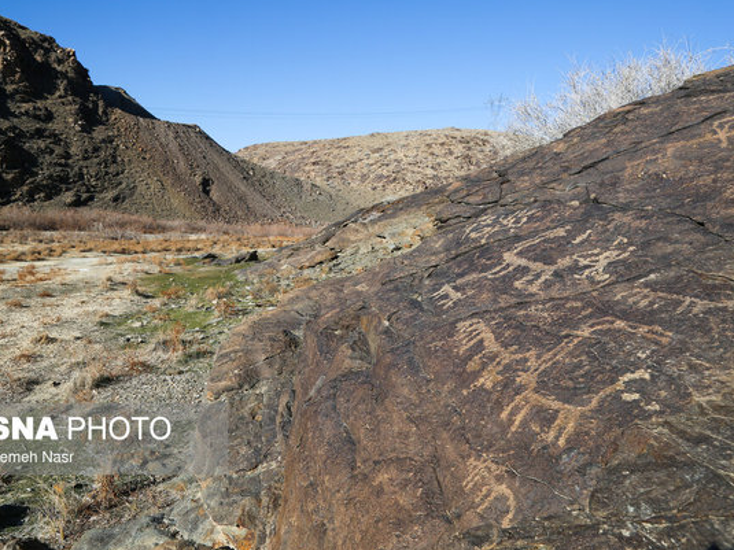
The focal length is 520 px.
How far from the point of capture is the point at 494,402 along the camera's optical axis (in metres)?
2.81

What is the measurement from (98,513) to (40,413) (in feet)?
7.73

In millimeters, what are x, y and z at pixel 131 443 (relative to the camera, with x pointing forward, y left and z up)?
(5442, 2482, -1774)

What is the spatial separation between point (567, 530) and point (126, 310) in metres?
10.3

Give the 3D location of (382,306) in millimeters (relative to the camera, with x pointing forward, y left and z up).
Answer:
(4170, -119, -252)

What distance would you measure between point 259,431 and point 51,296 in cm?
972

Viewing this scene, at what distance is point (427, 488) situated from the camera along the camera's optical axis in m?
2.60

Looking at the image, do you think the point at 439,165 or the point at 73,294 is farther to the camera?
the point at 439,165

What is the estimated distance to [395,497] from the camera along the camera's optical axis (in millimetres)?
2620

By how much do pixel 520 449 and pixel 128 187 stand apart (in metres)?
47.3

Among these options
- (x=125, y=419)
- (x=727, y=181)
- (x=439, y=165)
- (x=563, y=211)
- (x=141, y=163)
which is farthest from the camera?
(x=439, y=165)

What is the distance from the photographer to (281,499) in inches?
140

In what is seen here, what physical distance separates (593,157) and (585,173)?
0.33 meters

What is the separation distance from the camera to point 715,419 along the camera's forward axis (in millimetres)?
2274

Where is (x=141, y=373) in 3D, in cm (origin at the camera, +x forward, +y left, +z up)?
(719, 313, -137)

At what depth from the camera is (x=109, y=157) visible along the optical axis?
4514 centimetres

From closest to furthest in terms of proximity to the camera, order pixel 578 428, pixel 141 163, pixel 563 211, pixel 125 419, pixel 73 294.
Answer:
pixel 578 428 → pixel 563 211 → pixel 125 419 → pixel 73 294 → pixel 141 163

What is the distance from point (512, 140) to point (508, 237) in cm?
1936

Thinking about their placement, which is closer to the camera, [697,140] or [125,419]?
[697,140]

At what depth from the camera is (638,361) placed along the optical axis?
8.72ft

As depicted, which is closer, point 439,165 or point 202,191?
point 202,191

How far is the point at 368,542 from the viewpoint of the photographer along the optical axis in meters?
2.50

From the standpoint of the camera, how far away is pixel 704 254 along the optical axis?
10.2 feet
